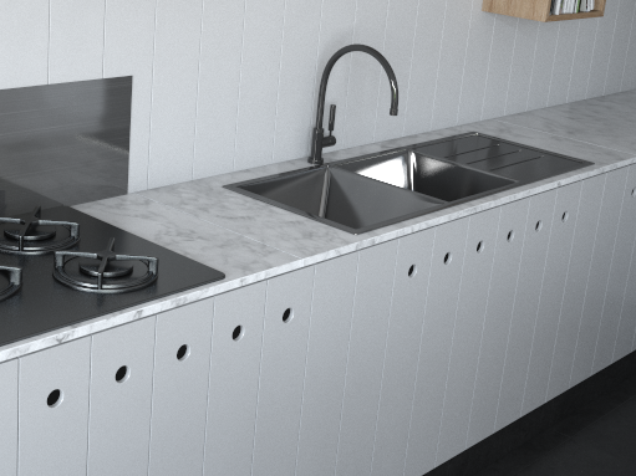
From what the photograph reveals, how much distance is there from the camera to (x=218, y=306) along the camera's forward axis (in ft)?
7.28

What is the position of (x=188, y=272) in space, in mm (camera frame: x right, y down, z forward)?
(-263, 70, 2233)

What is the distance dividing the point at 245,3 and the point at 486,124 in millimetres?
1274

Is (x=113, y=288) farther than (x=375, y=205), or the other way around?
(x=375, y=205)

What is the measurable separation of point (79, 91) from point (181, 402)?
78cm

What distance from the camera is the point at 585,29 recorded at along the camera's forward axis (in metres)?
4.27

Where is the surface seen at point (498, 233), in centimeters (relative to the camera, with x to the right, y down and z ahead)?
(49, -1, 301)

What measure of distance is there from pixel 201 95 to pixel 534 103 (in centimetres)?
174

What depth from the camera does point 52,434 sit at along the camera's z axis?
6.48ft

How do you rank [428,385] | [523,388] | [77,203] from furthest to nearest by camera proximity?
[523,388], [428,385], [77,203]

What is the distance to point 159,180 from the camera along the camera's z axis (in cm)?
278

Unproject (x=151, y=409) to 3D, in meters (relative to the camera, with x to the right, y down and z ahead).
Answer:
(-0.33, 0.34, 2.16)

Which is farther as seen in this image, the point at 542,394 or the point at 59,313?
the point at 542,394

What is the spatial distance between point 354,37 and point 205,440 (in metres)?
1.40

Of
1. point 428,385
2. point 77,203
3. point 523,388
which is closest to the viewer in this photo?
point 77,203

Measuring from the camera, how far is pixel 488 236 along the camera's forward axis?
9.77ft

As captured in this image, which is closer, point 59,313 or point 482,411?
point 59,313

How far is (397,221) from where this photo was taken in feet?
8.80

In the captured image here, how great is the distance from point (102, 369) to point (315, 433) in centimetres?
74

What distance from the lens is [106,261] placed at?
214 centimetres

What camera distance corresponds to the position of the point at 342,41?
10.4 feet

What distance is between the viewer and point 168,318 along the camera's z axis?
2120 millimetres

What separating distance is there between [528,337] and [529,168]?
51 cm
